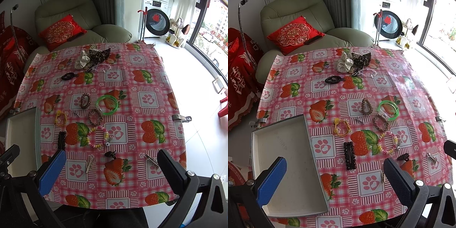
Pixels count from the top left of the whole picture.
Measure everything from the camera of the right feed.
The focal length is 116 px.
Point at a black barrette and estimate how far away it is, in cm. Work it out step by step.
Position in the image: (349, 155)
Edge pixels: (348, 141), (351, 169)
Apparent size = sqrt((351 - 348)^2 + (169 - 141)^2) = 28 px
Real size ≈ 8.1 cm
Depth = focal length * real size / apparent size = 116 * 8.1 / 28 = 33.6 cm
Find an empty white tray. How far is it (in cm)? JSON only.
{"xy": [296, 165], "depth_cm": 31.3}
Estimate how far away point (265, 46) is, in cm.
107.0
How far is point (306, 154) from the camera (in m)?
0.33
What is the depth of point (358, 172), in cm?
30.0
